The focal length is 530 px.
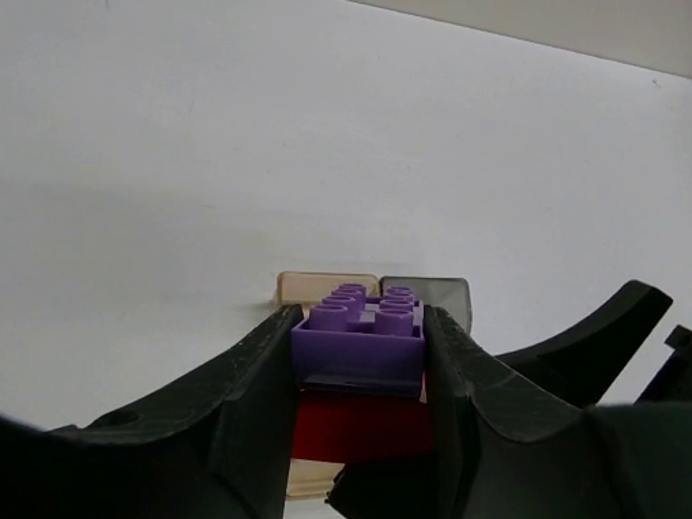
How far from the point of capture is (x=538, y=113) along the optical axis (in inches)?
24.69

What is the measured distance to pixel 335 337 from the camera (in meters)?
0.125

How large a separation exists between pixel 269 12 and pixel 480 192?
0.963 feet

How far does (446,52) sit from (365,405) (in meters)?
0.573

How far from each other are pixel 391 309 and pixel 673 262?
1.979 ft

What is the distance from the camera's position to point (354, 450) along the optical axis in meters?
0.134

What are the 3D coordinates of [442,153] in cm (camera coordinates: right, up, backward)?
(10.4, 11.4, -56.6)

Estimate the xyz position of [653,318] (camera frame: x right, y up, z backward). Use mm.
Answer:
(112, -21, -186)

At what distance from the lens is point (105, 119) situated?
0.478 meters

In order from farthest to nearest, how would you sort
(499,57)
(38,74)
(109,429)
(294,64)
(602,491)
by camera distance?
(499,57)
(294,64)
(38,74)
(109,429)
(602,491)

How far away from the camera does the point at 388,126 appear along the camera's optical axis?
0.559 metres

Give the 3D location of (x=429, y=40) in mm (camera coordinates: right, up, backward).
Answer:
(99, 258, -618)

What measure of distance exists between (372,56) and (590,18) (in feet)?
0.936

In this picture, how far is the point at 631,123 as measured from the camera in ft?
2.195

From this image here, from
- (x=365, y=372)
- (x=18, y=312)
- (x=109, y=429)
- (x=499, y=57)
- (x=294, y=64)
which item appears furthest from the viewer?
(x=499, y=57)

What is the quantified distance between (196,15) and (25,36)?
0.152 metres

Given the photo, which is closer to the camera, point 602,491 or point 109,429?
point 602,491

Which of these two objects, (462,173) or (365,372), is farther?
(462,173)

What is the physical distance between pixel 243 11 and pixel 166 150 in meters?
0.184

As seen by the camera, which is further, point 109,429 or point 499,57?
point 499,57

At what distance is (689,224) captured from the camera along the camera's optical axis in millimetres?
637

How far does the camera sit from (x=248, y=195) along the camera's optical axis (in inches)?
19.29

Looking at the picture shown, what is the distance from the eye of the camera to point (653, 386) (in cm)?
19.3
